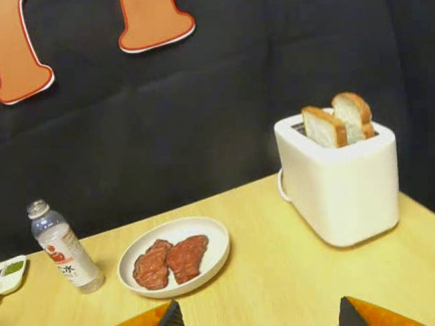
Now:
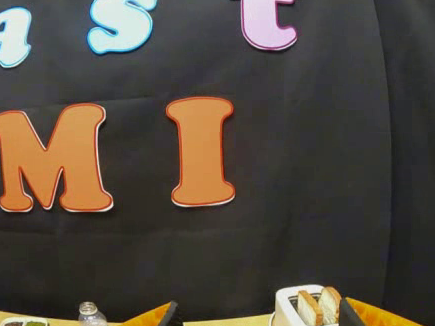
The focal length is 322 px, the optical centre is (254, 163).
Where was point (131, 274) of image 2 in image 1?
[98, 163]
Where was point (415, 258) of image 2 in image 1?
[434, 84]
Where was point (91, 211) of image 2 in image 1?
[33, 94]
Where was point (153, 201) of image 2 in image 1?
[101, 58]
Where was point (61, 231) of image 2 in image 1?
[10, 134]
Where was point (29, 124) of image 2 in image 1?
out of view
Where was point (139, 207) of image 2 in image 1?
[86, 71]
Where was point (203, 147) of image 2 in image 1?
out of view
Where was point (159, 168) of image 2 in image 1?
[99, 19]
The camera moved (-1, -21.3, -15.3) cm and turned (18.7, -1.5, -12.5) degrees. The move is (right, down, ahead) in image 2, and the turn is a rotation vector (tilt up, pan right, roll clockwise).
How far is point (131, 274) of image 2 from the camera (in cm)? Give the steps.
In image 1: (98, 163)
Lens distortion: too large to triangulate
Depth by eye ≈ 81.9 cm
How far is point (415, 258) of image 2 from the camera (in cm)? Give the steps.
In image 1: (434, 84)
Lens distortion: too large to triangulate
Depth by eye ≈ 83.4 cm
